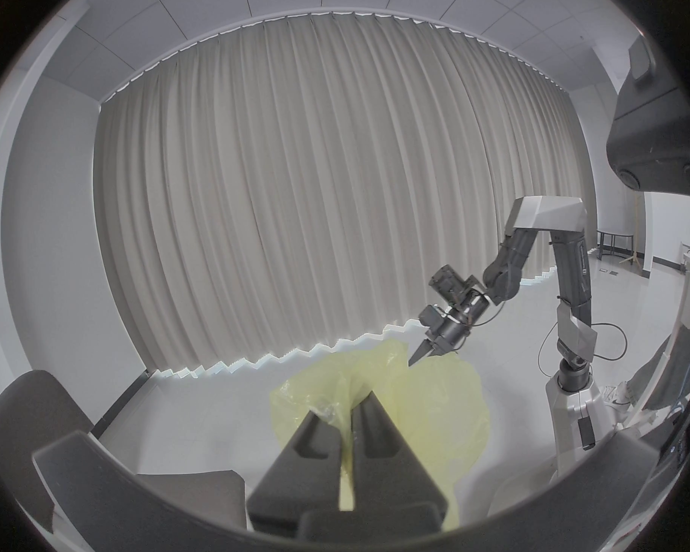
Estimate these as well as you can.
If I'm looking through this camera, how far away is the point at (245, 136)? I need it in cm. 107 centimeters
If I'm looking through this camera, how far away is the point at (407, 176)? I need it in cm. 126 centimeters
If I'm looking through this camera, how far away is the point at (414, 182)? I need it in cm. 129 centimeters
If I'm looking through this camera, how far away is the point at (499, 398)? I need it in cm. 68 centimeters
